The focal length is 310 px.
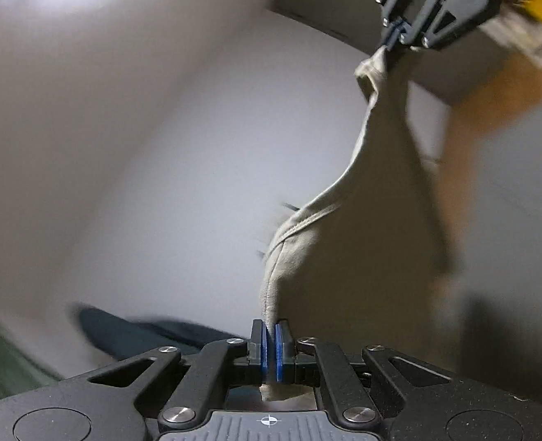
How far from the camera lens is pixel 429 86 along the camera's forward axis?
2.413 metres

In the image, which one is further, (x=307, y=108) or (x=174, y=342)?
(x=307, y=108)

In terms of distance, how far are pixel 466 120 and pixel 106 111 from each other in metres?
2.564

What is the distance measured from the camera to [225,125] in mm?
1975

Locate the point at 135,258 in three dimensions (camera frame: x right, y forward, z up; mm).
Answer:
(-760, 1611, -200)

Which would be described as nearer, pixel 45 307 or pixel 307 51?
pixel 45 307

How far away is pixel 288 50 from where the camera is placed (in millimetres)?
2270

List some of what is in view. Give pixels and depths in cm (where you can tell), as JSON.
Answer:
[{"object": "dark garment", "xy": [137, 332], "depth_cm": 118.7}, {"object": "beige garment", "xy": [368, 221]}]

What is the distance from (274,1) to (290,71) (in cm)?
97.7

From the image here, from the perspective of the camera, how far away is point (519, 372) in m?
0.342

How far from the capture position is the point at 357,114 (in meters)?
2.176

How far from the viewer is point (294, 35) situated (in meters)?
2.337

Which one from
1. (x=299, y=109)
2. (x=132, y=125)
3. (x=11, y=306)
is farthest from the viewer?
(x=299, y=109)

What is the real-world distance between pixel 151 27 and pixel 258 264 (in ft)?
4.862

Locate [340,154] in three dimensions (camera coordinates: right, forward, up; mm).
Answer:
(470, 2044, 453)

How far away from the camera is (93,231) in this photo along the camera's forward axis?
5.279 feet

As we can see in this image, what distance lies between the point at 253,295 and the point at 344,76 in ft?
6.010

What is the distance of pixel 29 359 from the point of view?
0.914m
